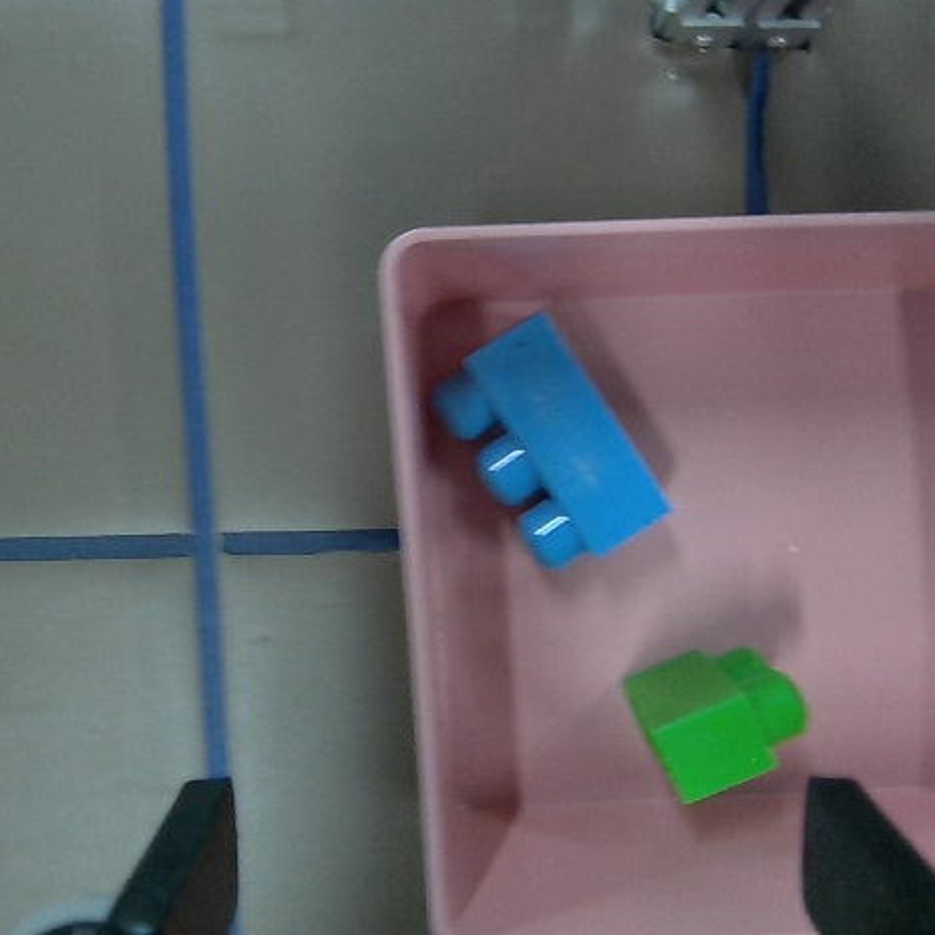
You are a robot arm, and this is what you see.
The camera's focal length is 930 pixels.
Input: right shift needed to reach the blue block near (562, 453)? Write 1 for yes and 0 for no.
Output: 1
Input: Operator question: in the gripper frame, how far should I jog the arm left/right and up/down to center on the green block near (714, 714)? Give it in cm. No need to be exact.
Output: Go 8 cm right and 6 cm down.
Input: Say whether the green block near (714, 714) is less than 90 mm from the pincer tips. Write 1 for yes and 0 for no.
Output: 0
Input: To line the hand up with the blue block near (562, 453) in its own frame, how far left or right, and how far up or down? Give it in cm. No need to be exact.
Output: It's 3 cm right and 3 cm up.
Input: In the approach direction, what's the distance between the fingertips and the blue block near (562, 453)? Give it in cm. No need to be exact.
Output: The blue block near (562, 453): 22 cm.
